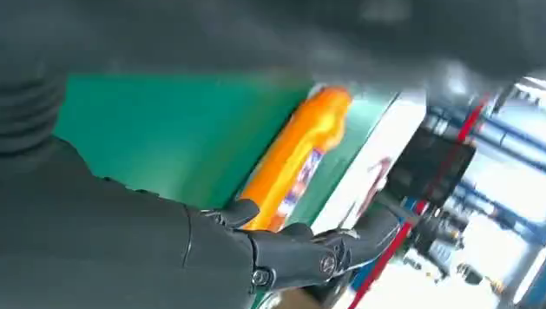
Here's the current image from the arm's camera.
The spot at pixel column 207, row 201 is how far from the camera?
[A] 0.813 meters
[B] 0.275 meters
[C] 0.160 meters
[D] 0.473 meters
[D] 0.473 meters

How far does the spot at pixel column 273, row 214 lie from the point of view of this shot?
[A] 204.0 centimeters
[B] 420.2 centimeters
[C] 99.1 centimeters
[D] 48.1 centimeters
[D] 48.1 centimeters

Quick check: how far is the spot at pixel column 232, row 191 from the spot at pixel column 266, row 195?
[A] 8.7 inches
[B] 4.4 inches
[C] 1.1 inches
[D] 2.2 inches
[D] 2.2 inches

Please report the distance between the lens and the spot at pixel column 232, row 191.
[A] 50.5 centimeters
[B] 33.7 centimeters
[A] 50.5 centimeters

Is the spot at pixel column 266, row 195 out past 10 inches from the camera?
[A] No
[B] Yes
[B] Yes

